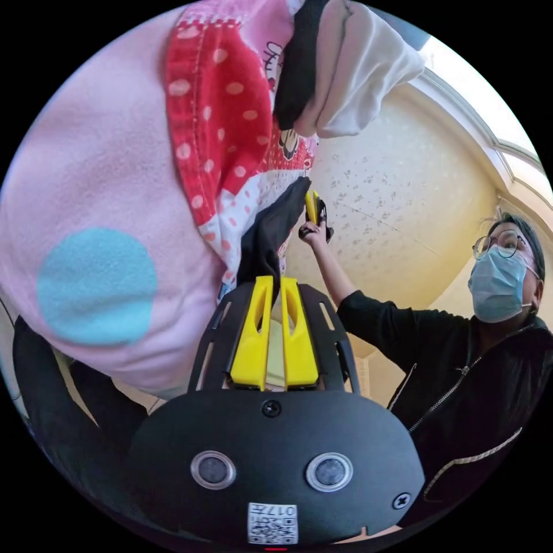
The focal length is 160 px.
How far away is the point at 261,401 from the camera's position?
0.048 meters

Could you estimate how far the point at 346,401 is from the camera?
47 mm
